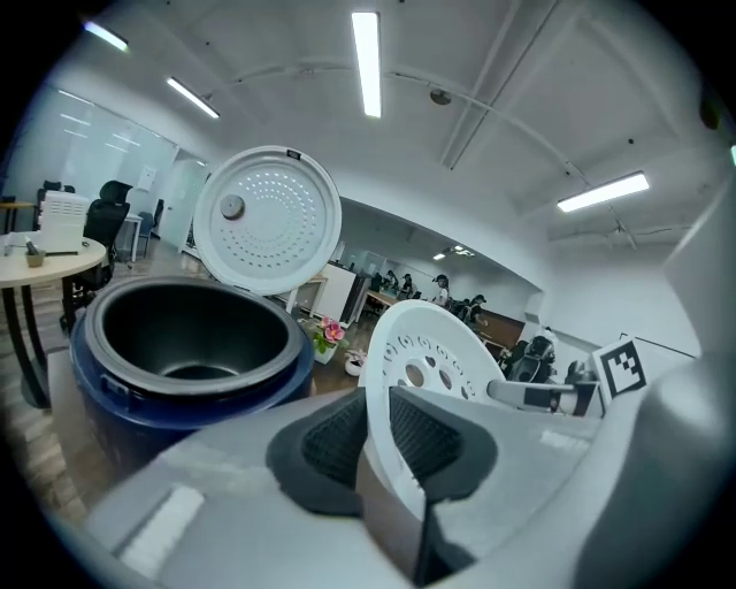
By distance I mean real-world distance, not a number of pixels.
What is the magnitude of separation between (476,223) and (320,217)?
316.7 centimetres

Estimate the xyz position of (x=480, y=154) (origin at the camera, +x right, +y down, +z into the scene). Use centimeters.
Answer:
(160.3, -224.2, 194.2)

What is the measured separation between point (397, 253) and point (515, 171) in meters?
3.721

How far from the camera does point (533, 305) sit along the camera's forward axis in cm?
277.7

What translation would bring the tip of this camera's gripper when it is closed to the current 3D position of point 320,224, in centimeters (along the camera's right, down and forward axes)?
(-10.6, -19.0, 17.8)

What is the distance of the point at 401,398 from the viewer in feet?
0.304

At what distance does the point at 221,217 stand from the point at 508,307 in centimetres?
492.7

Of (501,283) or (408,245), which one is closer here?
(501,283)

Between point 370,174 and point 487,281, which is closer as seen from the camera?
point 370,174

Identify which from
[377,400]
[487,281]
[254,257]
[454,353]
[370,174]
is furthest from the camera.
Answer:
[487,281]

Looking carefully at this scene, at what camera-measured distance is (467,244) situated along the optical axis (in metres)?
2.644

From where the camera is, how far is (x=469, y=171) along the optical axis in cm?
243.4

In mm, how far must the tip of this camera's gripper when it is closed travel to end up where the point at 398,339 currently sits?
54

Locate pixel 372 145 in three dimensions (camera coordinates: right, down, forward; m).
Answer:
(-0.057, -2.759, 2.469)

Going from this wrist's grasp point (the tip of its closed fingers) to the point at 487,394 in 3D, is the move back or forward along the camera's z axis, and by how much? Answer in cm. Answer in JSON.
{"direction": "forward", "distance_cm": 7.2}

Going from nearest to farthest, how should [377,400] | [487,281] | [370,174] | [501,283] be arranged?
[377,400]
[370,174]
[501,283]
[487,281]

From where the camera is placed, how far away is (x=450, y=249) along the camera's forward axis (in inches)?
196.73

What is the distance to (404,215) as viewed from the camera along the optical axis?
265.8 centimetres

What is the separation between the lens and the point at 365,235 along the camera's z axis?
17.204ft

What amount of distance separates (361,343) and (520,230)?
3.494m

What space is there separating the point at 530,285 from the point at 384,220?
4273 mm

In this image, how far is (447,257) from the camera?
5074mm

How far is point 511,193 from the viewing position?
233.8 cm

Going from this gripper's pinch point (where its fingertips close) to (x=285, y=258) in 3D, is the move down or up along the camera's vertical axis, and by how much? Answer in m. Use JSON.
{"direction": "up", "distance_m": 0.129}

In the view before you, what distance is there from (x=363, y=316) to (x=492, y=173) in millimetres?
3973

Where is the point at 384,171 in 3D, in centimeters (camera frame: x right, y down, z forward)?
(16.1, -220.6, 256.2)
